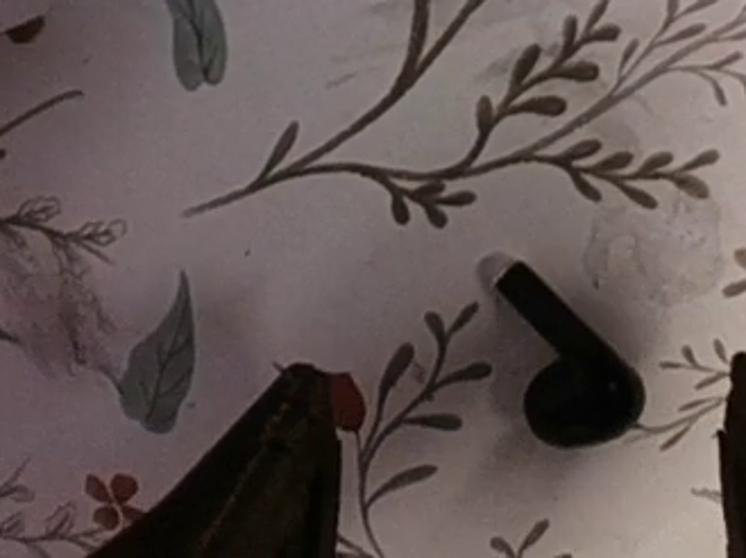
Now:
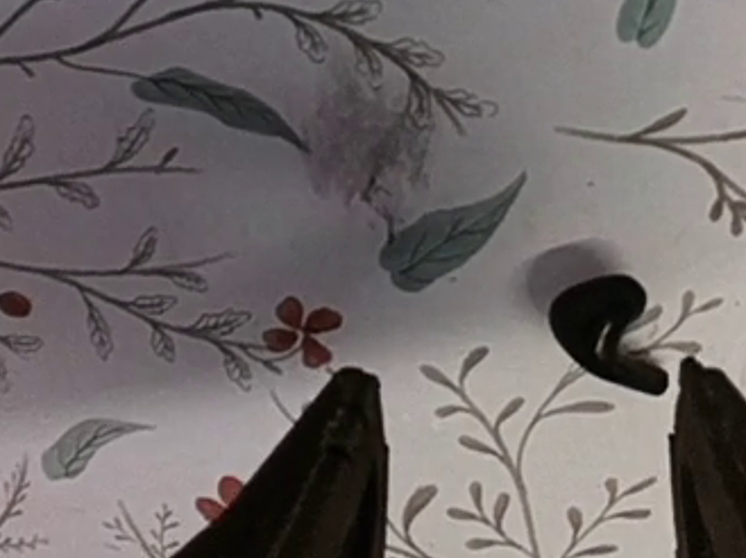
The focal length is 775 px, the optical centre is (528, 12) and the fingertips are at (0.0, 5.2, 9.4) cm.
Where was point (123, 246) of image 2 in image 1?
out of view
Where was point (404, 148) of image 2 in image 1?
[79, 301]
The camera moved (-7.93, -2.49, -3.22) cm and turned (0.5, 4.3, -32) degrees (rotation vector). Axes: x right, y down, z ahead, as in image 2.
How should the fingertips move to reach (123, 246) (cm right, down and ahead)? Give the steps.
Same point in image 1: out of view, so can't triangulate
Estimated depth ~ 13.1 cm
Right of the camera ~ -7.8 cm
Down from the camera ~ 4.5 cm
From the fingertips = (right, down, depth) - fingertips = (-7.8, 4.5, 13.1) - (0.0, 5.2, 9.4) = (-7.8, -0.7, 3.7) cm
Between the fingers? no
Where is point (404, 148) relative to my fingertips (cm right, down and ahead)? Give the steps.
Same point in image 1: (79, 301)
Lens distortion: too large to triangulate
Estimated depth ~ 13.9 cm
Right of the camera = (x - centre x) * depth / focal length = (404 - 528) * 13.9 / 775 = -2.2 cm
Down from the camera = (y - centre y) * depth / focal length = (148 - 12) * 13.9 / 775 = 2.4 cm
From the fingertips = (right, down, depth) - fingertips = (-2.2, 2.4, 13.9) - (0.0, 5.2, 9.4) = (-2.2, -2.8, 4.5) cm
Between the fingers? no
